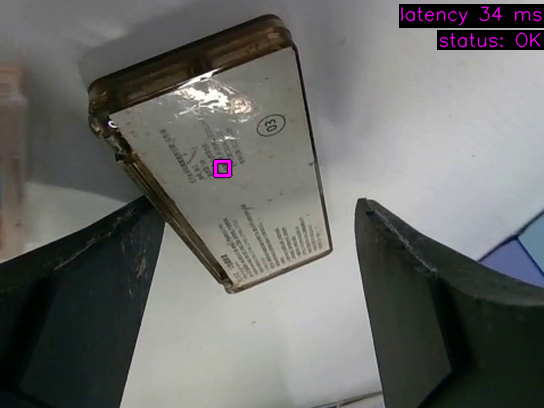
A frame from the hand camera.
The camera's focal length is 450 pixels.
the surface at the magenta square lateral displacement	Left: 0.8 centimetres.
